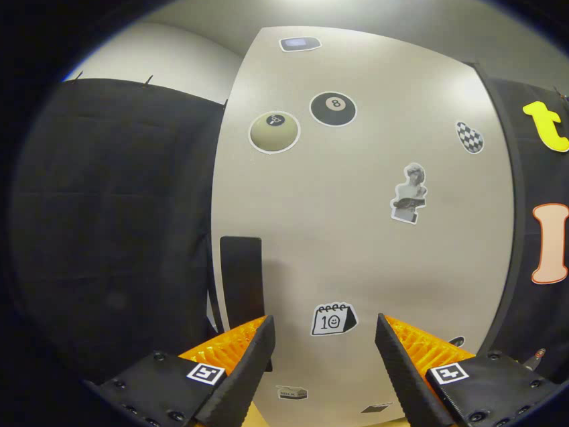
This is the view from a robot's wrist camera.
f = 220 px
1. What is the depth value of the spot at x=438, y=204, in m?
0.188
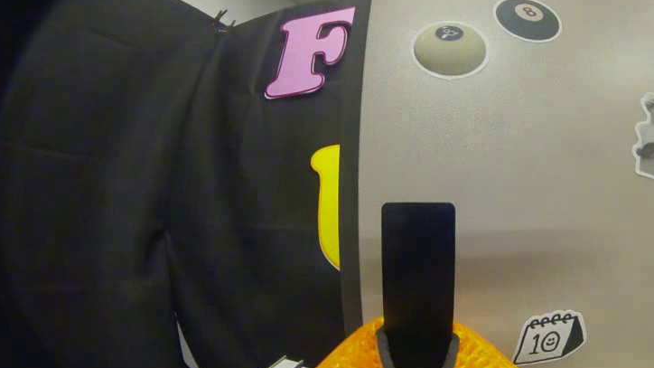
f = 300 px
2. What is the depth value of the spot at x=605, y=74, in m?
0.120
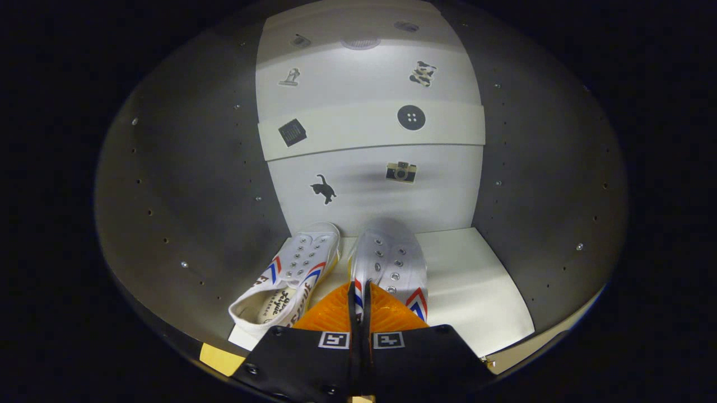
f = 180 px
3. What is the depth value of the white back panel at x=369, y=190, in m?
0.269
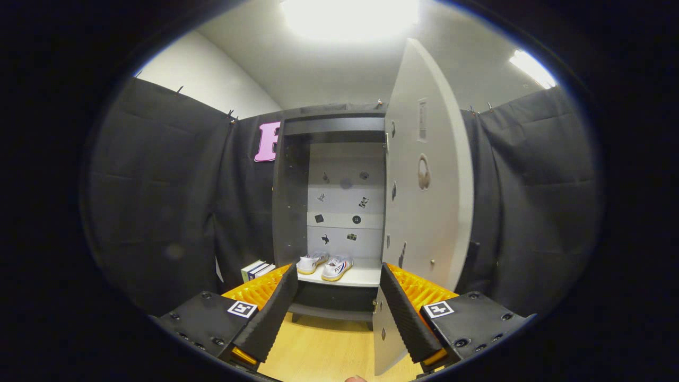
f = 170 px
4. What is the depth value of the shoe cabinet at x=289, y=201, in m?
0.620
